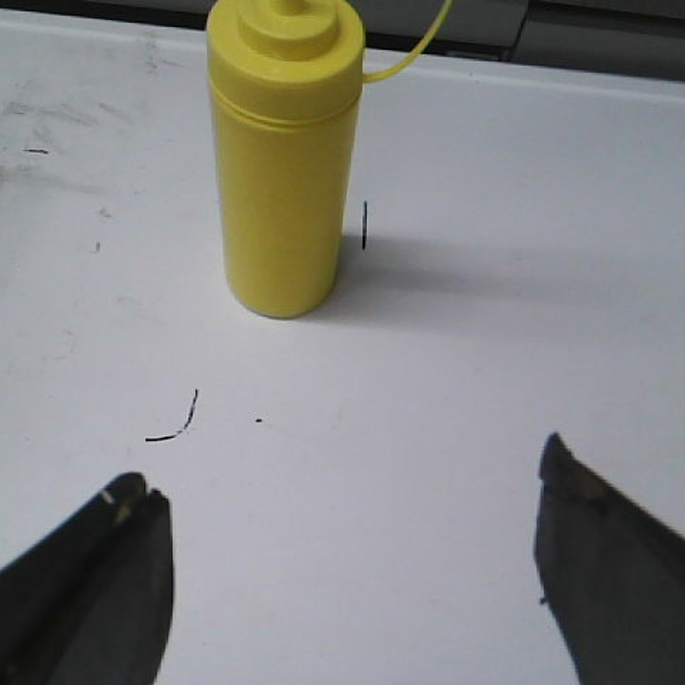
Q1. The yellow seasoning bottle at [284, 57] left of the gripper?
A: Yes B: No
A1. A

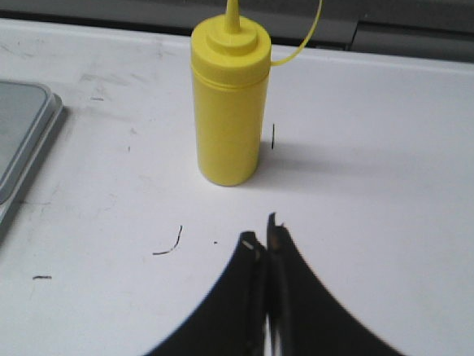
Q2. The scale at [31, 111] left of the gripper?
A: Yes B: No
A2. A

